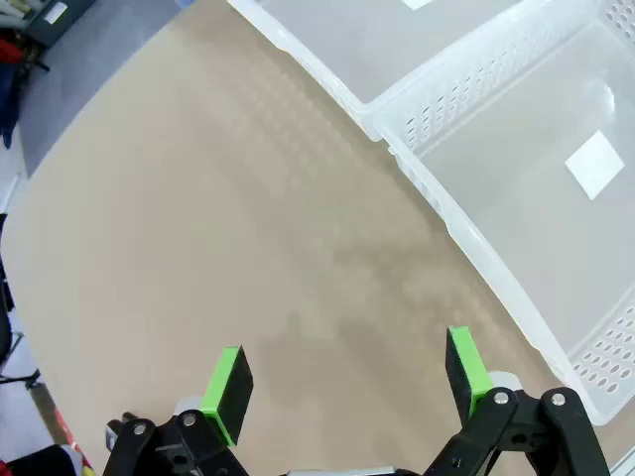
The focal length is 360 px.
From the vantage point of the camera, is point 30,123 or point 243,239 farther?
point 30,123

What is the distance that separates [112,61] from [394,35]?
190.7 centimetres

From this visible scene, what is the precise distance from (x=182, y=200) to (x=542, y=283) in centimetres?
28.4

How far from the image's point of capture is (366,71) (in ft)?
0.851

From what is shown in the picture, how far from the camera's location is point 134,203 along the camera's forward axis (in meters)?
0.295

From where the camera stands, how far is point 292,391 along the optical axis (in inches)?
9.79

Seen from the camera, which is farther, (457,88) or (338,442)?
(338,442)

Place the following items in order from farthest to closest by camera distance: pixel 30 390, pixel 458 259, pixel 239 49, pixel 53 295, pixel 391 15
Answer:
pixel 30 390 → pixel 53 295 → pixel 239 49 → pixel 391 15 → pixel 458 259

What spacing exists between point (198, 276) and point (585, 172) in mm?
312

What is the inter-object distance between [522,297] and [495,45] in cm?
15.5

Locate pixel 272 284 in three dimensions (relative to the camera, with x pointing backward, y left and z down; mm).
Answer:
(-259, 34, 29)

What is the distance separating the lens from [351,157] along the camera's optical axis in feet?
0.840

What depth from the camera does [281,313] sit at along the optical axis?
256mm

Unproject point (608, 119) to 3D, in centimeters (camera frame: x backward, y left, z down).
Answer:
(-21.3, -23.7, -10.2)

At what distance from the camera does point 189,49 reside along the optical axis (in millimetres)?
300

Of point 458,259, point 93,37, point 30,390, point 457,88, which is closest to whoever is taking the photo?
point 457,88

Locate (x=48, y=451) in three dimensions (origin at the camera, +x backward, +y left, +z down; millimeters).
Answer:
(-953, 1066, 817)

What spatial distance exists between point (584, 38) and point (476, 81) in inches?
6.05

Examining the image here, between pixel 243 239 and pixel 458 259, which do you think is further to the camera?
pixel 243 239

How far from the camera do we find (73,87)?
5.248ft

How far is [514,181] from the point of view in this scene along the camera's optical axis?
22.8 centimetres

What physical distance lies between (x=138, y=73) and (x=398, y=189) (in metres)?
0.287

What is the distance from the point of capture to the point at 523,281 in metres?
0.220
